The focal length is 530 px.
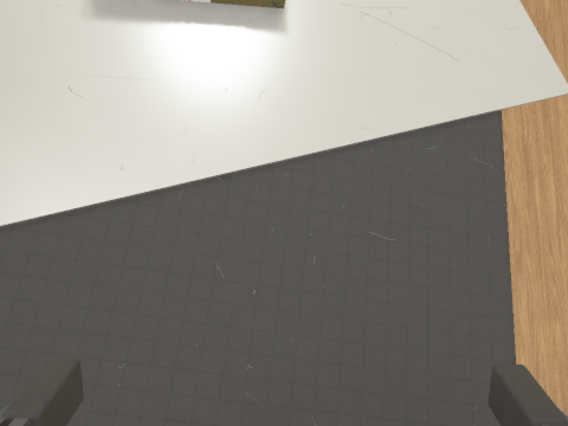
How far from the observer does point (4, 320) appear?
0.244 m

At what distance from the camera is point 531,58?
342 millimetres

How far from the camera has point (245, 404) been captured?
0.244 meters

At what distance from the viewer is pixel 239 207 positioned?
0.917 ft

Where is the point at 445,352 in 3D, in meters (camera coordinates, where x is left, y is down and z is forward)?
(-0.082, 0.070, 0.266)

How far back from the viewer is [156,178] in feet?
0.907

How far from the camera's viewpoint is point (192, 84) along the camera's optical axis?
300 millimetres

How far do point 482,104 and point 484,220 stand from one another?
0.076m

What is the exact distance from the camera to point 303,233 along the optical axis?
279 millimetres

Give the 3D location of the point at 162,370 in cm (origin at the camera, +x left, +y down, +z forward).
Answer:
(5.6, 7.3, 24.5)

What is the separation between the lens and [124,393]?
23.9 centimetres

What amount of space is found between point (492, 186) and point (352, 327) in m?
0.121

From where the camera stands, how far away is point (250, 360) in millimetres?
252

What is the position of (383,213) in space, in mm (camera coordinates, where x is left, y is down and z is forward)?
(-55, 0, 290)

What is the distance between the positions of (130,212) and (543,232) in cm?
134.5

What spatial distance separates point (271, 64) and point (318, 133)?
2.05 inches
